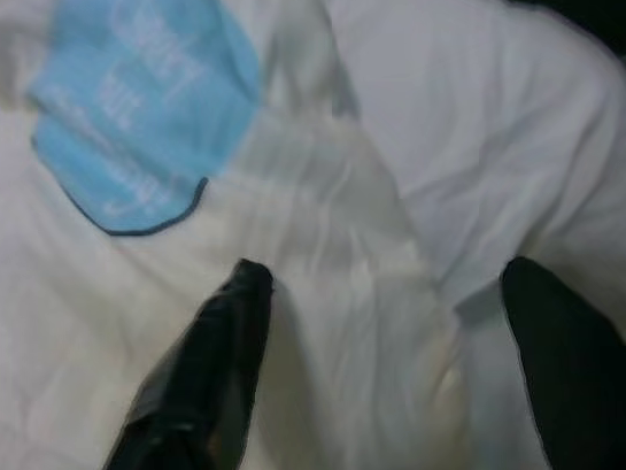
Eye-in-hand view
Which has the larger distance to the camera, point <156, 66> or point <205, 332>?

point <156, 66>

How far back from the lens is point <242, 125>?

roughly 133 mm

Distance of point <317, 398> from the lens?

roughly 121 mm

Distance from point <156, 66> to point <171, 170>?

roughly 31 mm

